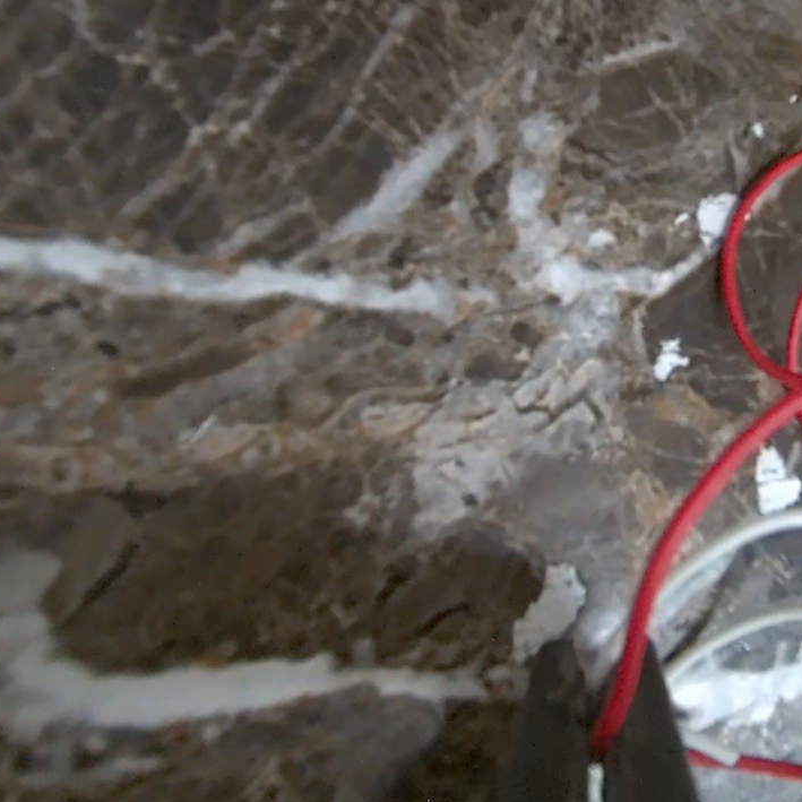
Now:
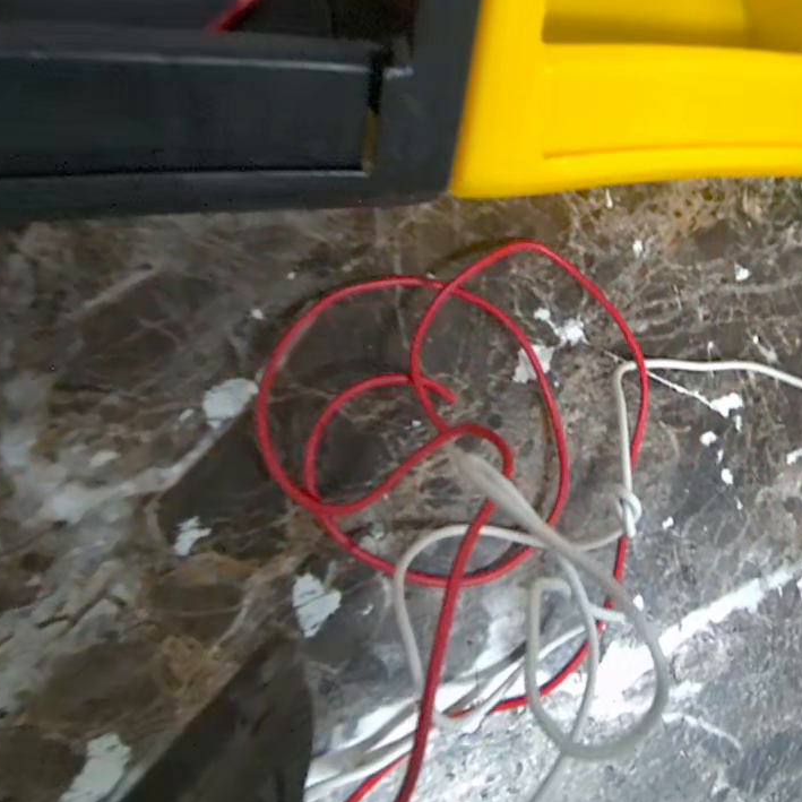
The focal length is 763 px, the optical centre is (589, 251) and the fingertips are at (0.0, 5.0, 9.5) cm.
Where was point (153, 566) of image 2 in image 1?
[632, 381]
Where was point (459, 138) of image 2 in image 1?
out of view
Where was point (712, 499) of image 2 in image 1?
out of view
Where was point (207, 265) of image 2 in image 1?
[719, 57]
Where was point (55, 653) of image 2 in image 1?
[531, 448]
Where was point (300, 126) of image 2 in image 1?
out of view
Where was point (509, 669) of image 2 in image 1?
out of view
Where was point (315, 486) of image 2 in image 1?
[795, 348]
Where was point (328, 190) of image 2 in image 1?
out of view
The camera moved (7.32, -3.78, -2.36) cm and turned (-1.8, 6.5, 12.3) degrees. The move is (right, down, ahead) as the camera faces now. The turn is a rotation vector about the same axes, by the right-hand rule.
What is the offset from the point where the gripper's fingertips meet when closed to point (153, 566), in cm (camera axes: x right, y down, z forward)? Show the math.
In image 1: (632, 381)
Lens distortion: small
With the camera's turn undone = (632, 381) rotated by (1.8, -6.5, -12.3) degrees = (570, 354)
Parallax in x = 570 − 153 = 417 px
Pixels from centre = 570 − 589 = -19 px
Depth = (focal length × move right − pixels from centre × move ahead) / parallax = (763 × 7.32 − (-19) × (-2.36)) / 417 = (5585.16 − 44.84) / 417 = 5540.32 / 417 = 13.3 cm
Right of the camera ≈ -7.6 cm
Down from the camera ≈ 5.1 cm
Offset = (right, down, depth) − fingertips = (-7.6, 5.1, 13.3) − (0.0, 5.0, 9.5) = (-7.6, 0.1, 3.8) cm
Between the fingers? no
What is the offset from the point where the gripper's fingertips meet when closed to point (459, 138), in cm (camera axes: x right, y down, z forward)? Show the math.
In image 1: out of view, so can't triangulate
Depth ≈ 13.6 cm
Right of the camera = (x − centre x) × depth / focal length = (459 − 589) × 13.6 / 763 = -2.3 cm
Down from the camera = (y − centre y) × depth / focal length = (138 − 251) × 13.6 / 763 = -2.0 cm
Offset = (right, down, depth) − fingertips = (-2.3, -2.0, 13.6) − (0.0, 5.0, 9.5) = (-2.3, -7.0, 4.1) cm
Between the fingers? no
